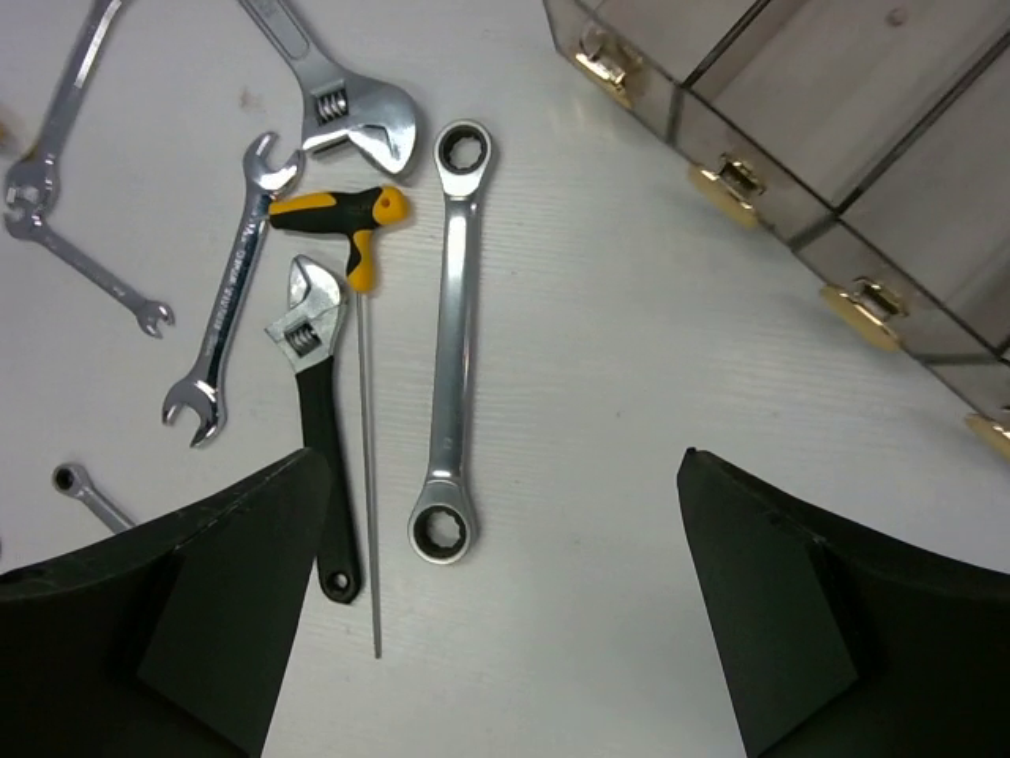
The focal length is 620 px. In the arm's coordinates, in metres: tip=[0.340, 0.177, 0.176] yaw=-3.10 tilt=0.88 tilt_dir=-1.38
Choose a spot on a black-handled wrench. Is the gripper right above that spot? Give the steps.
Black-handled wrench: at (316, 411)
Going straight down, the gripper lands at: (568, 419)
Offset right in the picture ≈ -0.136 m
Offset up in the picture ≈ 0.005 m
Picture right, in the arm's axes = (cos(yaw), sin(yaw)) = (cos(-3.10), sin(-3.10)) = (-0.999, -0.042)
Picture up, in the arm's axes = (-sin(yaw), cos(yaw)) = (0.042, -0.999)
Move = offset right × picture right + offset up × picture up = -0.136 × (-0.999, -0.042) + 0.005 × (0.042, -0.999) = (0.136, 0.001) m
Goal = tip + move = (0.340, 0.177) + (0.136, 0.001) = (0.476, 0.178) m
Length of the move = √(0.136² + 0.001²) = 0.136 m
Lined up (within 0.02 m)? 0.136 ≥ 0.02, so no
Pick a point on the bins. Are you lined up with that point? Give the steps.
Bins: at (821, 95)
Going straight down, the gripper lands at: (568, 419)
Offset right in the picture ≈ 0.123 m
Offset up in the picture ≈ 0.155 m
Picture right, in the arm's axes = (cos(yaw), sin(yaw)) = (cos(-3.10), sin(-3.10)) = (-0.999, -0.042)
Picture up, in the arm's axes = (-sin(yaw), cos(yaw)) = (0.042, -0.999)
Move = offset right × picture right + offset up × picture up = 0.123 × (-0.999, -0.042) + 0.155 × (0.042, -0.999) = (-0.116, -0.160) m
Goal = tip + move = (0.340, 0.177) + (-0.116, -0.160) = (0.224, 0.017) m
Length of the move = √((-0.116)² + (-0.160)²) = 0.198 m
Lined up (within 0.02 m)? 0.198 ≥ 0.02, so no
